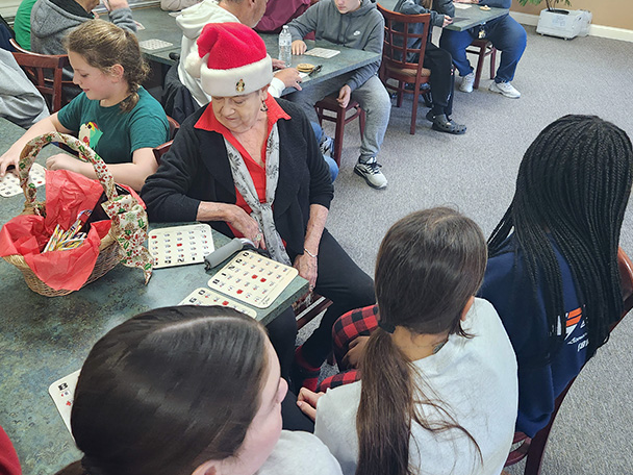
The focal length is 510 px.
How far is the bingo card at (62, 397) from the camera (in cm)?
97.3
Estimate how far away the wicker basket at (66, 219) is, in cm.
117.5
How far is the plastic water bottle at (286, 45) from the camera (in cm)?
302.9
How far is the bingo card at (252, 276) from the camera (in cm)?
128.2
